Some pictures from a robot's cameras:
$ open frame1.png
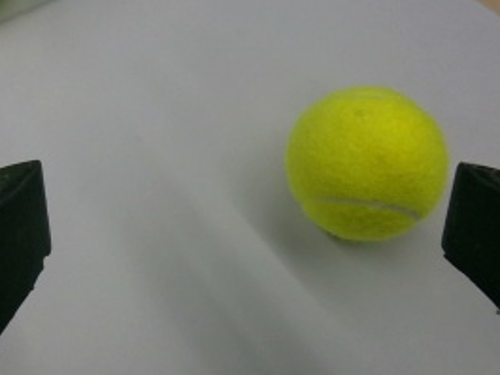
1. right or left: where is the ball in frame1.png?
right
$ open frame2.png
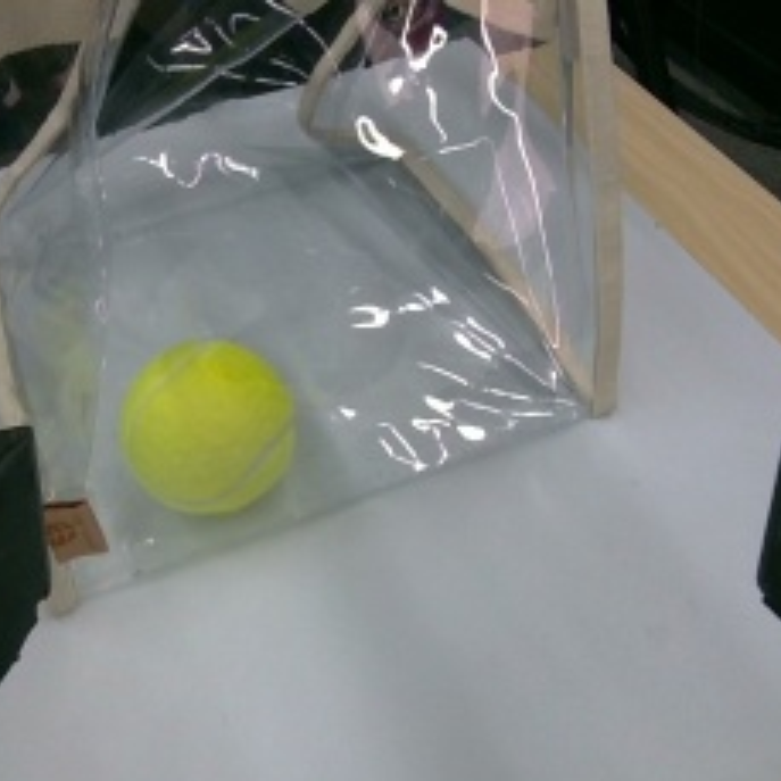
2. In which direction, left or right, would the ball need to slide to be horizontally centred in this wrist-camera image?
right
